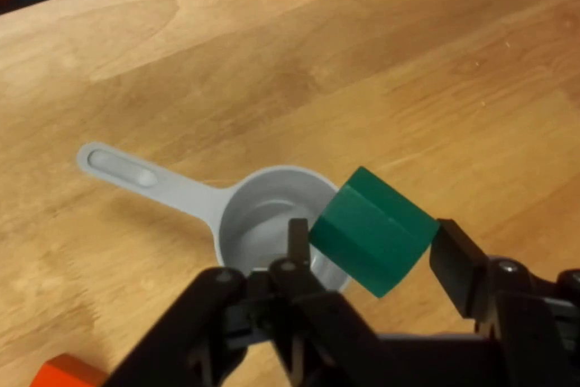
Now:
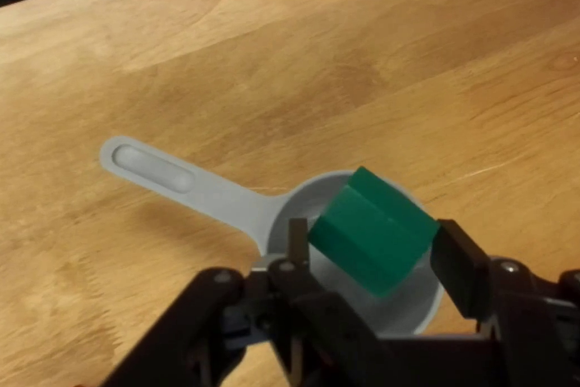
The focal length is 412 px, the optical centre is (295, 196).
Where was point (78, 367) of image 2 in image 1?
[64, 336]
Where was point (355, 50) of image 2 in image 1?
[293, 59]
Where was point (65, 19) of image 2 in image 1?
[33, 35]
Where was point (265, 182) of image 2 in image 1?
[218, 175]
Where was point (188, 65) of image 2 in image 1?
[148, 75]
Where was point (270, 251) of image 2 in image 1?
[222, 232]
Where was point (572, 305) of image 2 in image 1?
on the gripper
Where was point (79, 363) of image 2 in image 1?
[65, 333]
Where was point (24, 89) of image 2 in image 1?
[0, 99]
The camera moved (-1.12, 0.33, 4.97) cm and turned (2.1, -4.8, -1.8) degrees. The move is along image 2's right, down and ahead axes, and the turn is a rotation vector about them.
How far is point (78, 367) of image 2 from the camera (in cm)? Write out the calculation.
Match in image 1: (64, 336)
Lens distortion: small
With the camera's turn undone = (64, 336) rotated by (-2.1, 4.8, 1.8) degrees = (101, 340)
Disparity in y = 340 - 367 = -27 px
Pixels from centre = 340 - 196 = 144 px
Depth = (focal length · move down - pixels from centre · move ahead) / disparity = (412 · 0.33 - 144 · 4.97) / (-27) = (135.96 - 715.68) / (-27) = -579.72 / (-27) = 21.5 cm
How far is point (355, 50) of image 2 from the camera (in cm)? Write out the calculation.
Match in image 1: (293, 59)
Lens distortion: small
With the camera's turn undone = (293, 59) rotated by (-2.1, 4.8, 1.8) degrees = (331, 76)
Disparity in y = 76 - 50 = 26 px
Pixels from centre = 76 - 196 = -120 px
Depth = (focal length · move down - pixels from centre · move ahead) / disparity = (412 · 0.33 - (-120) · 4.97) / 26 = (135.96 - (-596.4)) / 26 = 732.36 / 26 = 28.2 cm
